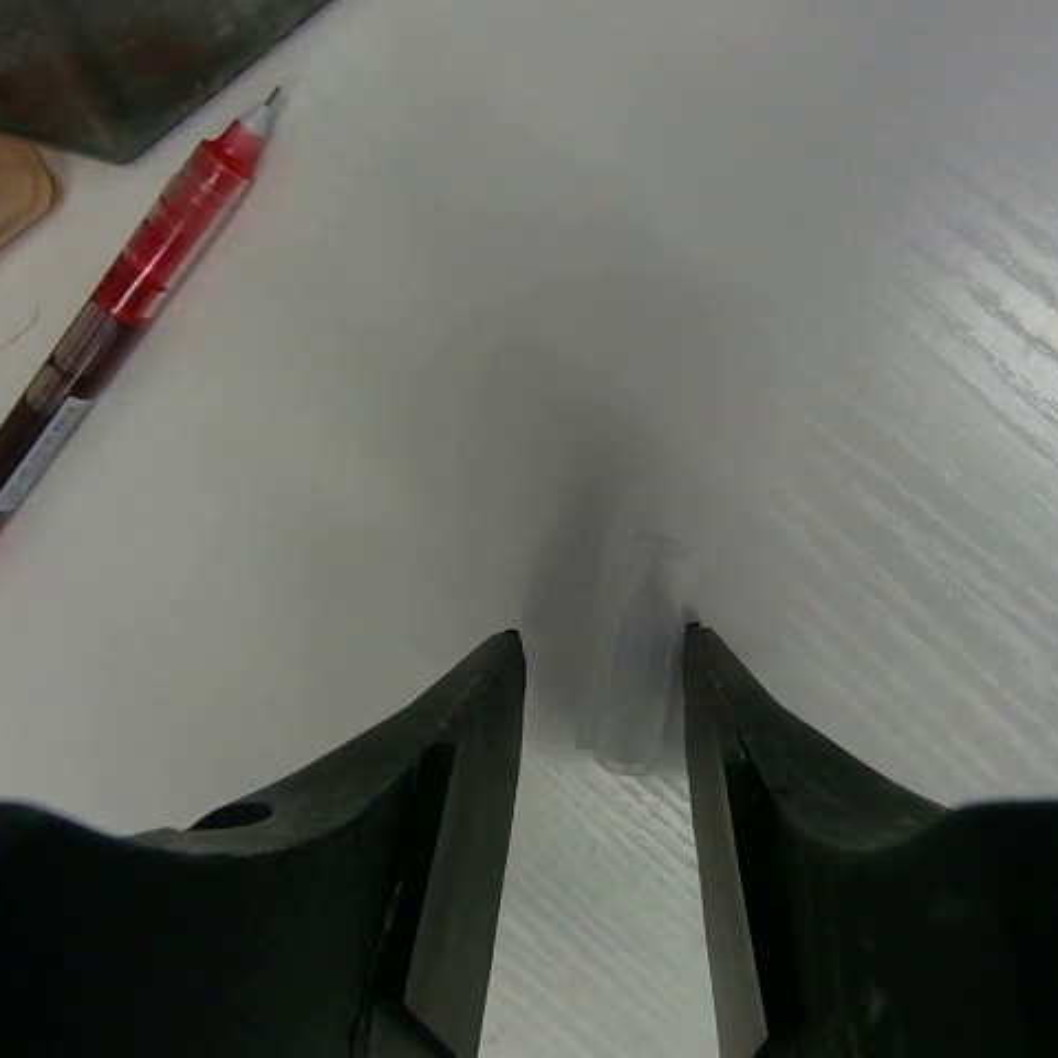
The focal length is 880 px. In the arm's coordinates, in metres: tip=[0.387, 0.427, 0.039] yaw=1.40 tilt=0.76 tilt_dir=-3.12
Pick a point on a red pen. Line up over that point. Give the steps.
Red pen: at (210, 186)
Spot straight below the gripper: (607, 641)
Error right in the image ≈ -0.064 m
Error up in the image ≈ 0.078 m
Image right, in the arm's axes = (cos(yaw), sin(yaw)) = (cos(1.40), sin(1.40)) = (0.170, 0.985)
Image up, in the arm's axes = (-sin(yaw), cos(yaw)) = (-0.985, 0.170)
Move = error right · image right + error up · image up = -0.064 · (0.170, 0.985) + 0.078 · (-0.985, 0.170) = (-0.088, -0.050) m
New position = tip + move = (0.387, 0.427) + (-0.088, -0.050) = (0.299, 0.377) m
Length of the move = √((-0.088)² + (-0.050)²) = 0.101 m
Already lined up (within 0.02 m)? 0.101 ≥ 0.02, so no
